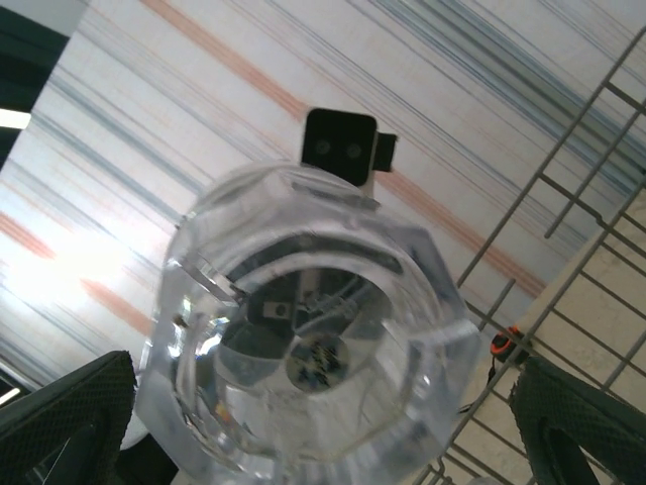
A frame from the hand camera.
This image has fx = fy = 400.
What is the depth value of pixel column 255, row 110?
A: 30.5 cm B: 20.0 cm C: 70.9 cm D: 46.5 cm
C
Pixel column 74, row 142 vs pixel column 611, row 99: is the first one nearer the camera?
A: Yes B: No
B
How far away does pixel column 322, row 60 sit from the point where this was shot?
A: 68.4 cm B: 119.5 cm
A
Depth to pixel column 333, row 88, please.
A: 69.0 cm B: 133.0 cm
A
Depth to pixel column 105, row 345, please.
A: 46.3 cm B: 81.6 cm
B
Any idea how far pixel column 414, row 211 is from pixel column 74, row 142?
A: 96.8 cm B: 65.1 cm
B
